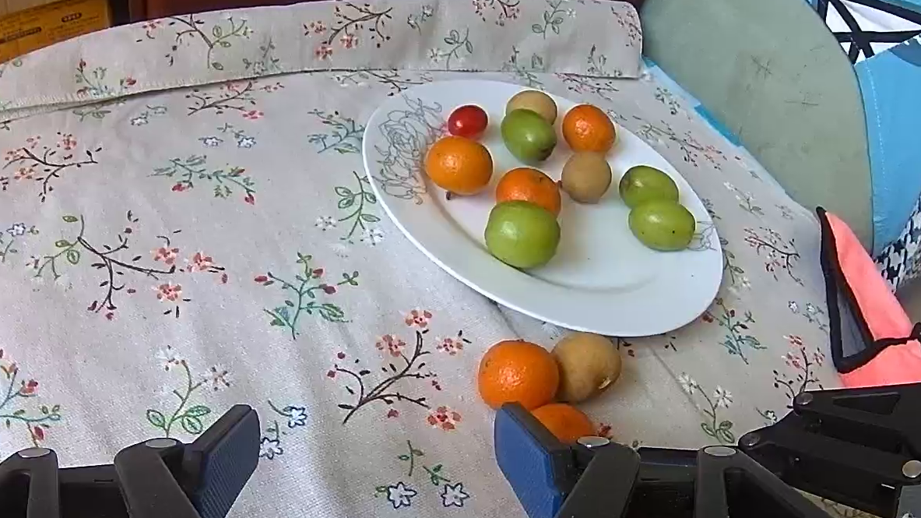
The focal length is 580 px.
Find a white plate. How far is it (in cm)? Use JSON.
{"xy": [606, 283], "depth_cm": 25.8}
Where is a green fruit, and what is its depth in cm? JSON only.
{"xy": [524, 234], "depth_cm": 24.0}
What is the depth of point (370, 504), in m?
0.18
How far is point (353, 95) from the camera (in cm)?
34.1
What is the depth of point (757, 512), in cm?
7.1
